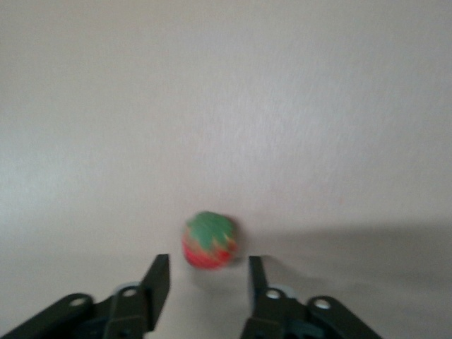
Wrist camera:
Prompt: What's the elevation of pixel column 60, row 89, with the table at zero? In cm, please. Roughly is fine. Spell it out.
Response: zero centimetres

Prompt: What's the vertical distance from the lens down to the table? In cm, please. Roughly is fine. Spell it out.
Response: seventeen centimetres

